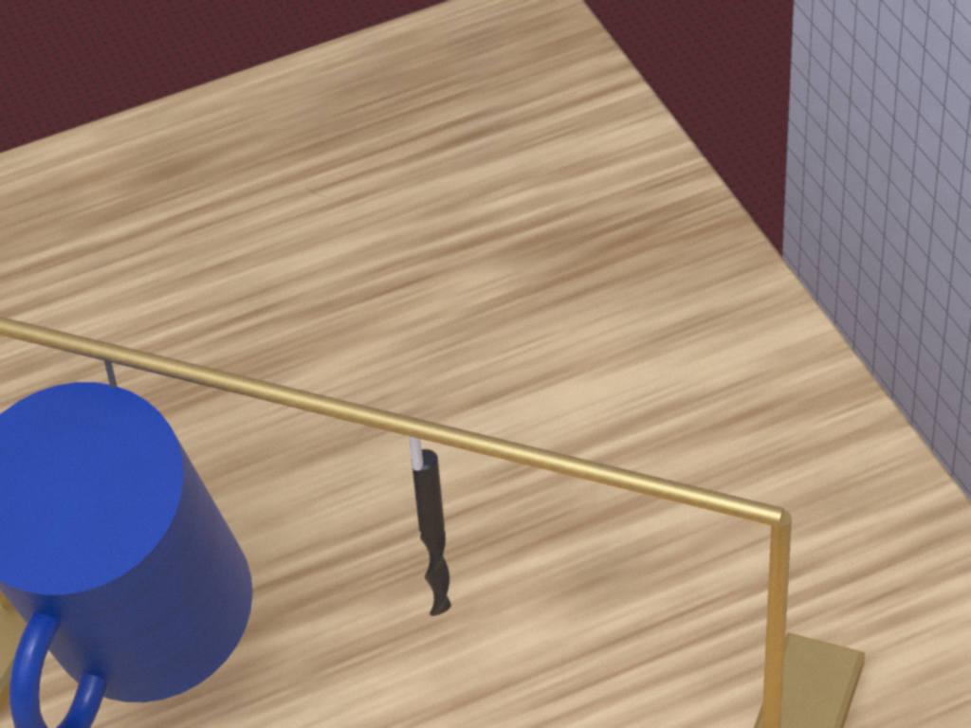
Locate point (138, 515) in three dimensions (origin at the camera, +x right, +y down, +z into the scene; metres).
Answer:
(-0.114, 0.050, 0.877)

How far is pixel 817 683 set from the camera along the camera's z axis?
3.239 feet

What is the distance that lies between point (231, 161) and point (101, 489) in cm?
35.2

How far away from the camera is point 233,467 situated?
108.8 cm

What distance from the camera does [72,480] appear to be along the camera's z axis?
88.7 centimetres

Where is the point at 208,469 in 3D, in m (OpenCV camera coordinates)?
(-0.113, 0.043, 1.088)

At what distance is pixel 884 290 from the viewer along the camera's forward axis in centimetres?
142.3

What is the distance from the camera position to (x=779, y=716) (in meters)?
0.904

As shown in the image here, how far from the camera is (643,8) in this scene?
8.875ft

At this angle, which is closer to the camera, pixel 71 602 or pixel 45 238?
pixel 71 602

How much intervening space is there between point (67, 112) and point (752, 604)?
1.730 m

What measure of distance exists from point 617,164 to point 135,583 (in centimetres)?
39.7

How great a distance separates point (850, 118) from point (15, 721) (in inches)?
25.66

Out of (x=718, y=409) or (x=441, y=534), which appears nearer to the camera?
(x=441, y=534)

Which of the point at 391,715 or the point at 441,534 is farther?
the point at 391,715

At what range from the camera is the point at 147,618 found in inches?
35.43

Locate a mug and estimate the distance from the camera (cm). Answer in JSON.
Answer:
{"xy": [112, 553], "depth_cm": 87.2}

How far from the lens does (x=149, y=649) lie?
3.015 ft
